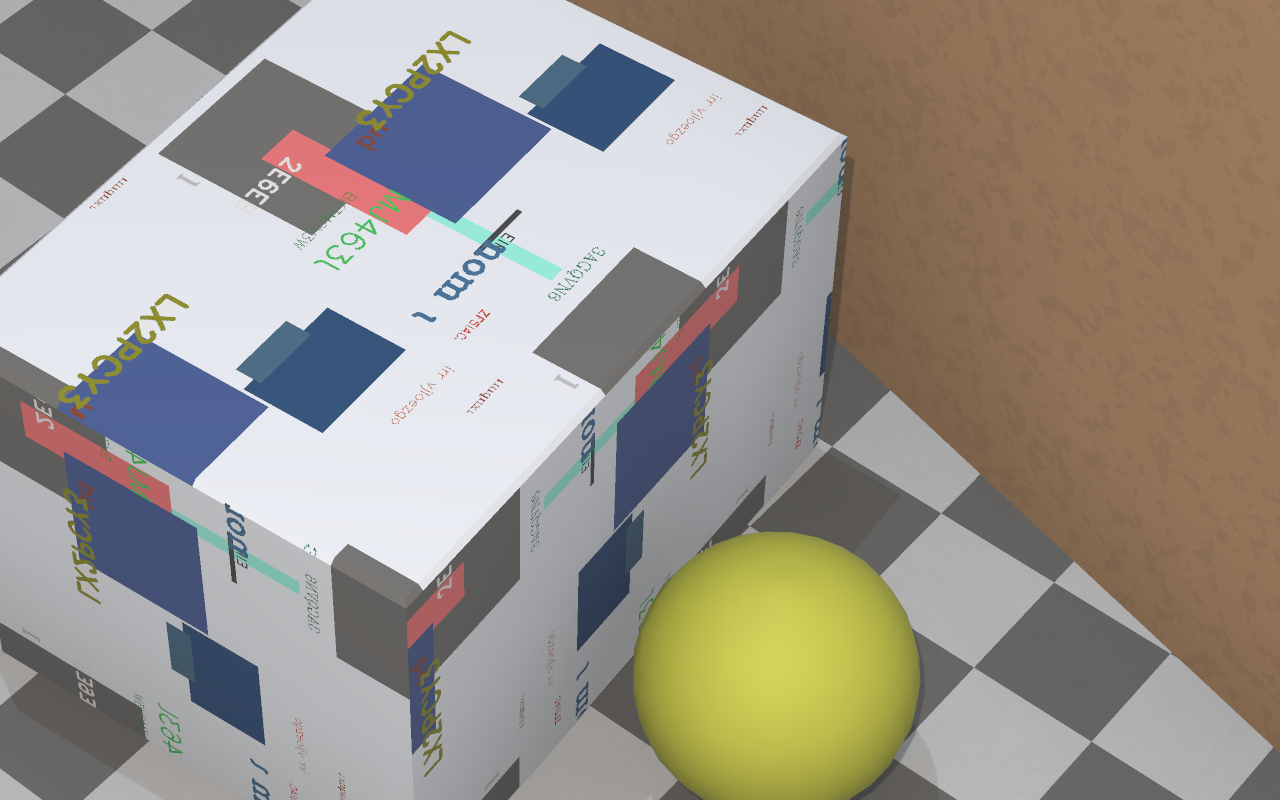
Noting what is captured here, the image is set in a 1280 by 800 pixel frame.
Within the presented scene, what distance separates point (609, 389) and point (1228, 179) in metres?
0.084

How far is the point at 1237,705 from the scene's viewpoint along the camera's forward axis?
20.02 inches

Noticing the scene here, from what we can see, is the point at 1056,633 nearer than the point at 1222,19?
No

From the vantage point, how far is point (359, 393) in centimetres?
45.6

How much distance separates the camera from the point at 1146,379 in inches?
19.25

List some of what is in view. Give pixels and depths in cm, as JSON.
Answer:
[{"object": "ball", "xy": [776, 671], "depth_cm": 46.7}]

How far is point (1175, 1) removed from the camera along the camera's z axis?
44.4 centimetres

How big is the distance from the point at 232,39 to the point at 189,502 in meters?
0.167

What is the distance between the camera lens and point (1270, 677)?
19.61 inches

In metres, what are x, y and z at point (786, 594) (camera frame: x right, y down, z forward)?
(0.020, 0.026, 0.471)

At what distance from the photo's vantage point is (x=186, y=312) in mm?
465

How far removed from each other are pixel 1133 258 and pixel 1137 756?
75mm

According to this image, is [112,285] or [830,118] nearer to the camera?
[112,285]

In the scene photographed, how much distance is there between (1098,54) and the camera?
463 mm

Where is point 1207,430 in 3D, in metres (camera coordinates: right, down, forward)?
(0.078, 0.004, 0.482)

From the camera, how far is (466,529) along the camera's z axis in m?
0.442

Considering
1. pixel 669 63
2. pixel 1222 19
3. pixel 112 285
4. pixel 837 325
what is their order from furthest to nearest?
pixel 837 325 → pixel 669 63 → pixel 112 285 → pixel 1222 19
